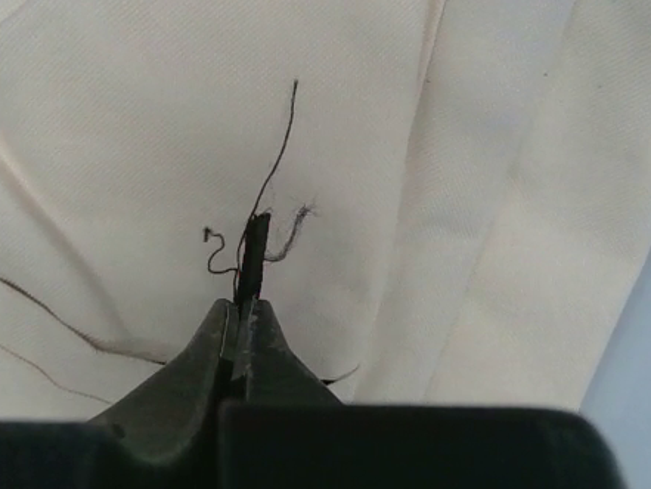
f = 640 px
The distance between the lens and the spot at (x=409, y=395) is 0.20 m.
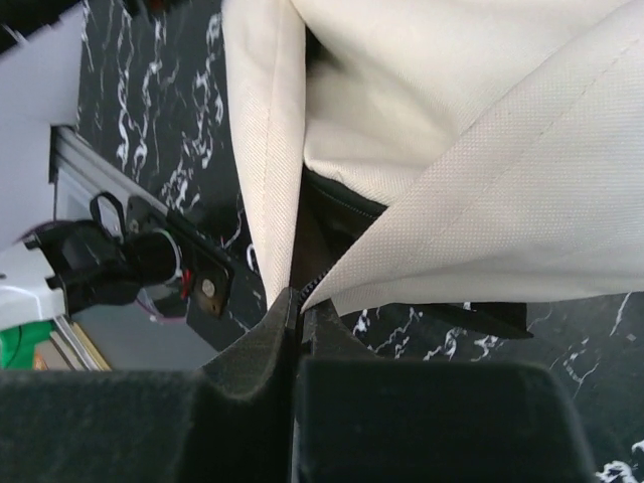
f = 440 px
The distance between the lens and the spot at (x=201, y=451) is 0.04 m.
